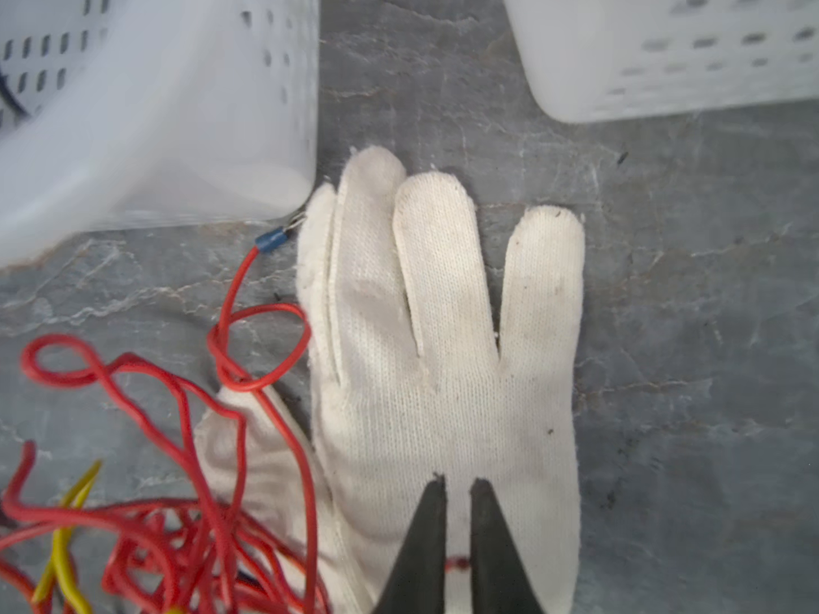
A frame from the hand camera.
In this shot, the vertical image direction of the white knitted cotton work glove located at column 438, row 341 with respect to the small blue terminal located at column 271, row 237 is down.
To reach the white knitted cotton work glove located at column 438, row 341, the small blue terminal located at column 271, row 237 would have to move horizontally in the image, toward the right.
